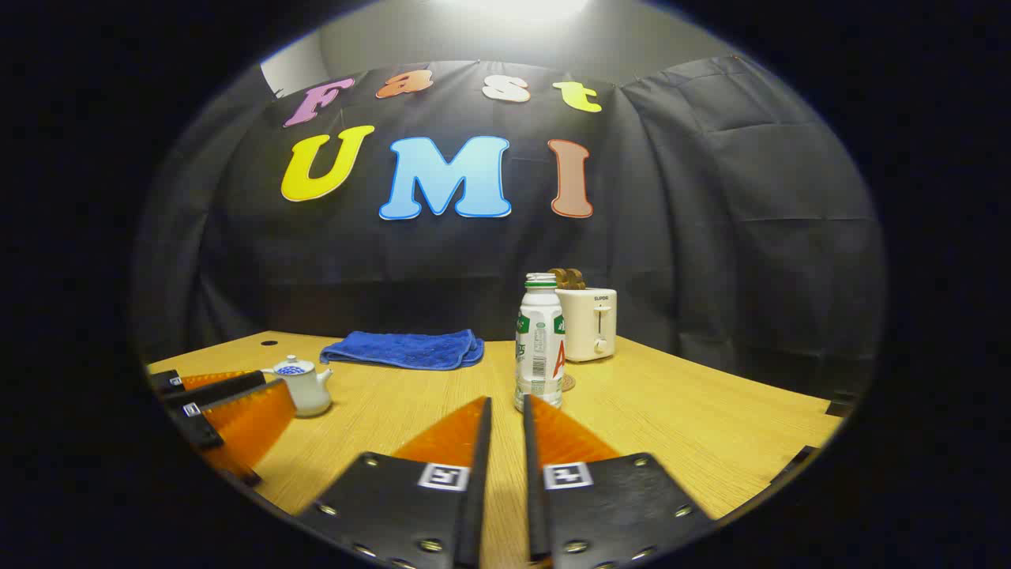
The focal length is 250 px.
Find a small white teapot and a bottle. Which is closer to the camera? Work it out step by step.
Small white teapot: at (306, 378), depth ≈ 21.4 cm
Bottle: at (539, 321), depth ≈ 28.3 cm
Depths: 21.4 < 28.3
Closer to the camera: small white teapot
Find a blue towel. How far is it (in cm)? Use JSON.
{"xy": [405, 350], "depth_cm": 48.2}
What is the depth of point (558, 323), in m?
0.288
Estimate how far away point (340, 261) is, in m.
0.584
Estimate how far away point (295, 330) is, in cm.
57.5
